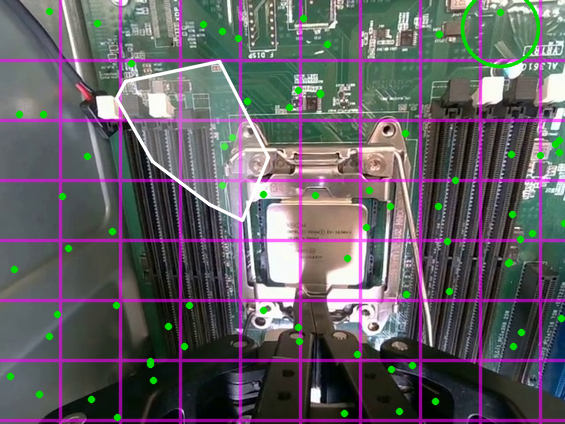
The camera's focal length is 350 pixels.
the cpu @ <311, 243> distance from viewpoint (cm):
15.0
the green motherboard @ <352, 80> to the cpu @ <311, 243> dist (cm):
6.7
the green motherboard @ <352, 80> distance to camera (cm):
13.2
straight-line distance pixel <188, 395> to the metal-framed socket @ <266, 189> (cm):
8.2
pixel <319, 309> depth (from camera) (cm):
14.2
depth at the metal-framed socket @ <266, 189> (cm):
14.4
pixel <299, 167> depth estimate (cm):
14.1
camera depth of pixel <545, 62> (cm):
12.3
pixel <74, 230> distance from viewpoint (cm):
13.7
